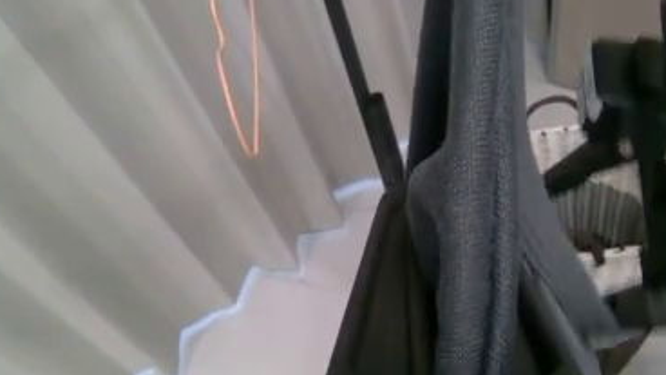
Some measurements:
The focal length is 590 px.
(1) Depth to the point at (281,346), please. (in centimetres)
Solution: 143.7 cm
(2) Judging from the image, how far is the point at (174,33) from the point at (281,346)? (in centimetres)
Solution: 75.5 cm
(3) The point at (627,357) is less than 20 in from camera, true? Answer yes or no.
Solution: No
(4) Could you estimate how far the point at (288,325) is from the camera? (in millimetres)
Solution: 1476 mm
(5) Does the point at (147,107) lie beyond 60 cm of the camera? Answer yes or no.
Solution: Yes
